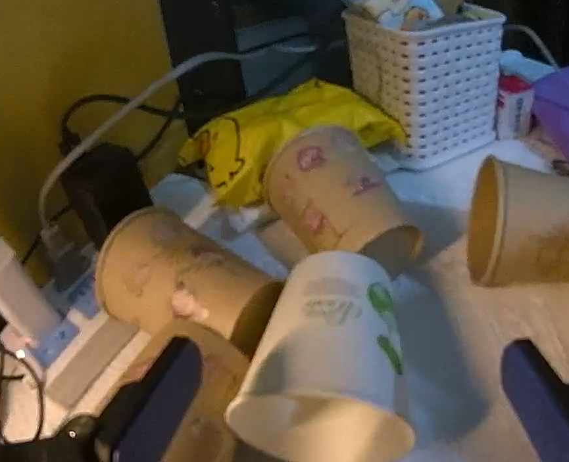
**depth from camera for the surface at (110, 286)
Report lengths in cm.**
19.0 cm

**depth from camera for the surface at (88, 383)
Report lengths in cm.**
20.3 cm

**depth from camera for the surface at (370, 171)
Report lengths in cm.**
21.5 cm

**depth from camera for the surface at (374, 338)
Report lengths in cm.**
14.0 cm

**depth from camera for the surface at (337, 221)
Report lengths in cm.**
20.1 cm

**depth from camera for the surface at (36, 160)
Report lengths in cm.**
21.0 cm

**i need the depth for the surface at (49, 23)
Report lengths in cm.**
17.6 cm

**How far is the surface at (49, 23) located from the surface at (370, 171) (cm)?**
20.4 cm

